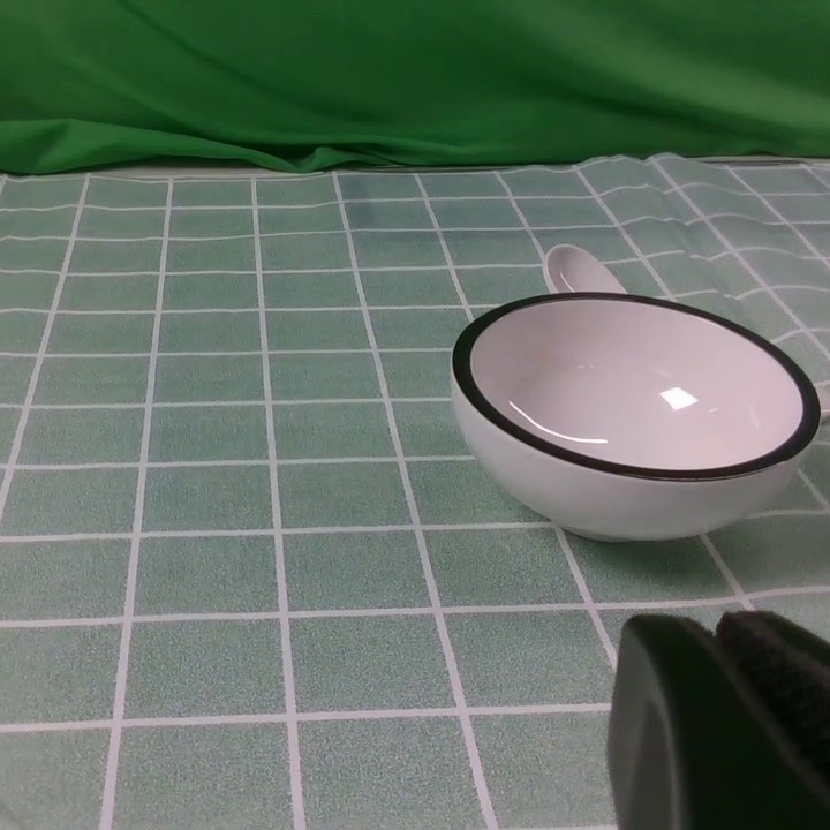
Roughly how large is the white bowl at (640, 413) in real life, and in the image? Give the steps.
True size ≈ 11.1 cm
Opposite edges: (455, 416), (822, 416)
Size in the image = 822 - 455 = 367 px
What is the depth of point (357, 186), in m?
0.595
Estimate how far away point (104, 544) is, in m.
0.343
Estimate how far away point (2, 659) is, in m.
0.302
